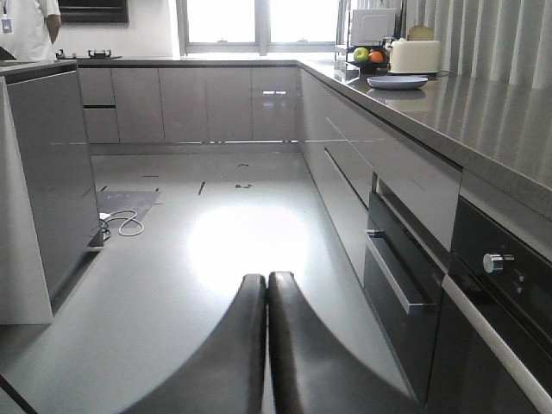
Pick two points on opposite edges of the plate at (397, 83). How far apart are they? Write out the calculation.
Actual size ≈ 21.1 cm
Opposite edges: (367, 83), (425, 83)
Size in the image = 425 − 367 = 58 px
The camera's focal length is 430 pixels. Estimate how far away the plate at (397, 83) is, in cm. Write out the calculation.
Depth = focal length × actual size ÷ size in the image = 430 × 21.1 ÷ 58 = 156.4 cm
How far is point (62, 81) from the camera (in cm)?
176.5
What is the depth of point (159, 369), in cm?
136.1
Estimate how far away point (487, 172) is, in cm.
71.0
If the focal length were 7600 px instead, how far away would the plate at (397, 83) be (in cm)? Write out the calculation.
Depth = focal length × actual size ÷ size in the image = 7600 × 21.1 ÷ 58 = 2764.8 cm
